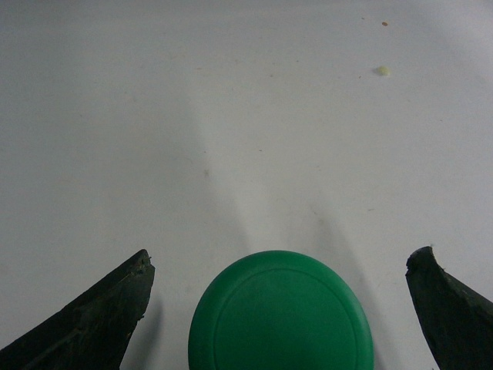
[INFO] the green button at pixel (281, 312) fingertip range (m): 0.033
